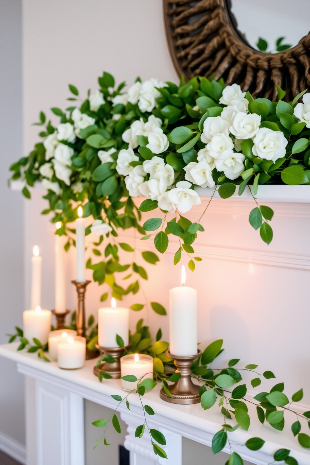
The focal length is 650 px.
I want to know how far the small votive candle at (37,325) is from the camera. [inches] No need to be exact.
Around 77 inches.
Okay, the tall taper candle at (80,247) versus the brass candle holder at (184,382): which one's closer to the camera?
The brass candle holder, it seems.
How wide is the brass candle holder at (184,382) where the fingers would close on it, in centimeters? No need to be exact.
9 centimeters
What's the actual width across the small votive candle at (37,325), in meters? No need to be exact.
Just about 0.08 meters.
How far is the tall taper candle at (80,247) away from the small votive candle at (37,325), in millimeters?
Just about 285 millimeters.
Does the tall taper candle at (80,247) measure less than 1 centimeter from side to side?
No.
